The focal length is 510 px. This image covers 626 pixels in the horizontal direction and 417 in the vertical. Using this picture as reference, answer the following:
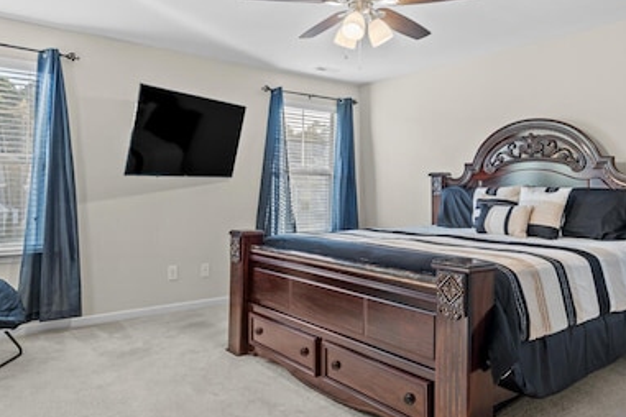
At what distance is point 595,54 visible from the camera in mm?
3817

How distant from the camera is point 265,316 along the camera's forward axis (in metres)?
3.21

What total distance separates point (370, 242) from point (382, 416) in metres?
0.99

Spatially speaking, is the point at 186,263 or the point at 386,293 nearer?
the point at 386,293

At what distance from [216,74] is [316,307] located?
2.91 metres

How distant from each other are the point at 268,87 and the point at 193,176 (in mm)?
1237

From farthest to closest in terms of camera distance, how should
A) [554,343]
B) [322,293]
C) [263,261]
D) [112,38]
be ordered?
1. [112,38]
2. [263,261]
3. [322,293]
4. [554,343]

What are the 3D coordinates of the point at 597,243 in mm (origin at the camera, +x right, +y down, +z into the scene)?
(1747, 218, 3062)

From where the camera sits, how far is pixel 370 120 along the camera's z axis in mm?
5863

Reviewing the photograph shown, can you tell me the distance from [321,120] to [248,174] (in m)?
1.12

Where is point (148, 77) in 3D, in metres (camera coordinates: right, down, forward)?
(-1.43, -1.14, 4.48)

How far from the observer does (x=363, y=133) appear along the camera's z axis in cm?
590

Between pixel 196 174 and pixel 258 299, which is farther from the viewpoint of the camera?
pixel 196 174

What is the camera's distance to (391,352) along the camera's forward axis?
2288 millimetres

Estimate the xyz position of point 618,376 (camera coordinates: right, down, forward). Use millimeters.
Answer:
(1867, 1028, 3032)

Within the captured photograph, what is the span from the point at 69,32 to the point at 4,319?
2.28m

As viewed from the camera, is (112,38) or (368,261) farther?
(112,38)

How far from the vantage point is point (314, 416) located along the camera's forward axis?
2477mm

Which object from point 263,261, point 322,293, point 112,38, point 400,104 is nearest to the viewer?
point 322,293

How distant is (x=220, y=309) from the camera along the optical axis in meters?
4.73

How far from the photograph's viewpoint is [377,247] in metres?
2.70

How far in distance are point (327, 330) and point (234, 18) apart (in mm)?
2381

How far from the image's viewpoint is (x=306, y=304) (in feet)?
9.37
